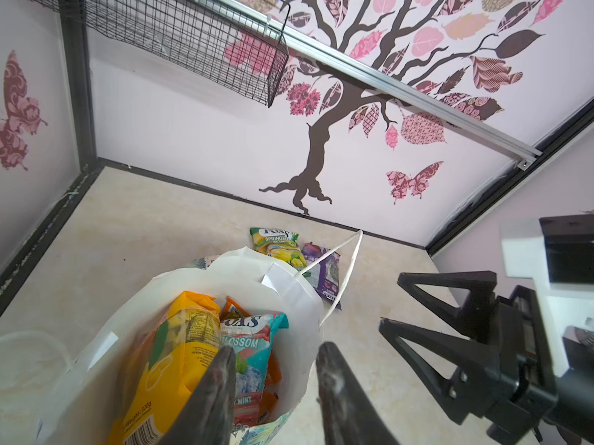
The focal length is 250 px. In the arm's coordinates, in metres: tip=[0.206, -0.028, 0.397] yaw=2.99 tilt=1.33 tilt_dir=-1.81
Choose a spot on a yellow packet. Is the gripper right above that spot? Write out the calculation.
Yellow packet: pixel (176, 351)
Where the gripper would land: below the image
Gap right in the image ≈ -0.035 m
Gap up in the image ≈ 0.078 m
Image right, in the arm's axes = (cos(yaw), sin(yaw)) = (cos(2.99), sin(2.99)) = (-0.989, 0.151)
Image up, in the arm's axes = (-sin(yaw), cos(yaw)) = (-0.151, -0.989)
Move = gap right × image right + gap up × image up = -0.035 × (-0.989, 0.151) + 0.078 × (-0.151, -0.989) = (0.023, -0.082) m
New position = tip + move = (0.206, -0.028) + (0.023, -0.082) = (0.229, -0.110) m
Length of the move = √(0.023² + (-0.082)²) = 0.085 m
Lined up (within 0.02 m)? 0.085 ≥ 0.02, so no
